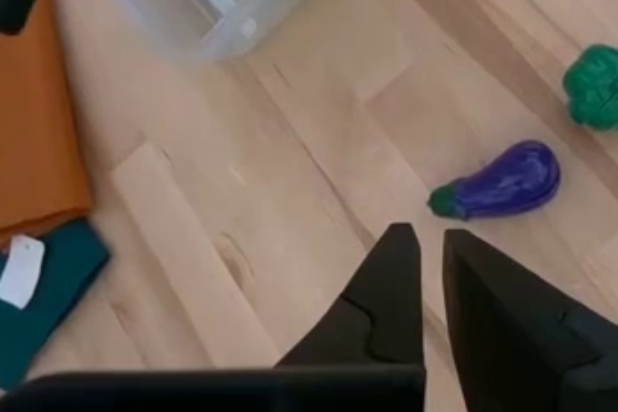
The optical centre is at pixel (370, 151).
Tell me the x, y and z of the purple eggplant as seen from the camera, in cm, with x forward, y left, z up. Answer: 30.7, -7.9, -1.6
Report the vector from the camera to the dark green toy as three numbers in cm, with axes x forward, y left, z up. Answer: 27.5, -11.9, 3.3
